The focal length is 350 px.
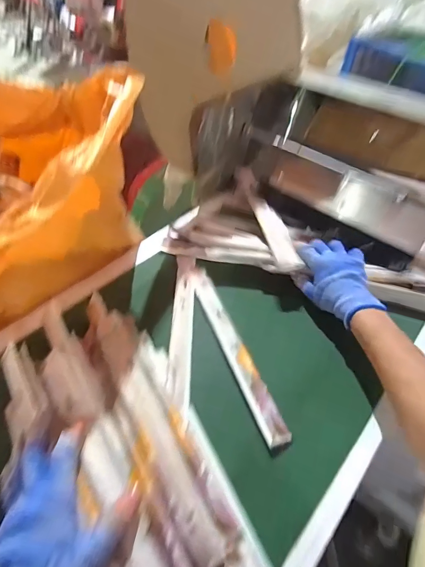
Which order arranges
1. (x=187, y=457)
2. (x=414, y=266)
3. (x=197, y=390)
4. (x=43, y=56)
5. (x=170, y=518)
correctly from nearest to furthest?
(x=170, y=518) → (x=187, y=457) → (x=197, y=390) → (x=414, y=266) → (x=43, y=56)

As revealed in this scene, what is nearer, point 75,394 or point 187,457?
point 187,457

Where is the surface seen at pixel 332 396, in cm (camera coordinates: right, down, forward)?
(13.5, 12.7, 39.4)

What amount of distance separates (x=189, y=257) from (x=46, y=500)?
1.173 ft

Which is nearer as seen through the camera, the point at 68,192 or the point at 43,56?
the point at 68,192

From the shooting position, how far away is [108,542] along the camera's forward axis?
27.2 cm

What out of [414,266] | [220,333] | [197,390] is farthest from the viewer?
[414,266]

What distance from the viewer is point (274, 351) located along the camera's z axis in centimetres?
63.5

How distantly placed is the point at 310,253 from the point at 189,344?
217 millimetres

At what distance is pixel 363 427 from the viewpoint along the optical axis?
38.5 centimetres

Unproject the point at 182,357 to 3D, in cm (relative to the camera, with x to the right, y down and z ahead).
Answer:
(-3.7, 9.0, 42.7)

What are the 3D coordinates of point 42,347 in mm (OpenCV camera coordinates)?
(-193, 73, 403)

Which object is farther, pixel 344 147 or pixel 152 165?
pixel 344 147

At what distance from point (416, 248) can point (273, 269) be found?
0.681 ft

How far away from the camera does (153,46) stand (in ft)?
1.818

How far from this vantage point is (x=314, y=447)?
0.370m

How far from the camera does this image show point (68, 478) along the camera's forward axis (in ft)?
0.976

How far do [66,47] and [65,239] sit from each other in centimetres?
110.6

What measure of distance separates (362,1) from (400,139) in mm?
1277

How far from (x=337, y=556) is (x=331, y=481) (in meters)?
0.617

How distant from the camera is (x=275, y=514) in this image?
0.351 metres

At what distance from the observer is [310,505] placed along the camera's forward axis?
0.346 m

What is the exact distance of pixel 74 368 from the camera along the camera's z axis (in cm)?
38.4
